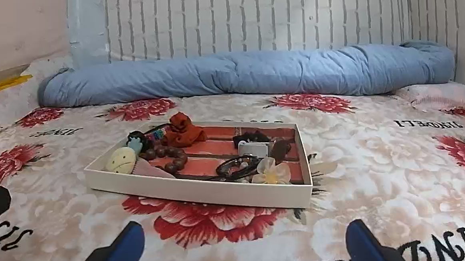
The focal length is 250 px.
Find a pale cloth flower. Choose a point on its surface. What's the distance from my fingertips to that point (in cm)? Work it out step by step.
Where the fingertips would meet: at (246, 217), depth ≈ 12.9 cm
Pale cloth flower: at (270, 173), depth ≈ 32.6 cm
Ahead = object depth − fingertip depth = 32.6 − 12.9 = 19.7 cm
Right of the fingertips ≈ 3.5 cm
Down from the fingertips ≈ -0.5 cm
Total distance = √(ahead² + right² + down²) = √(19.7² + 3.5² + (-0.5)²) = 20.0 cm
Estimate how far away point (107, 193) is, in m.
0.330
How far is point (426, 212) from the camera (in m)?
0.249
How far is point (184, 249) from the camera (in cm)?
23.7
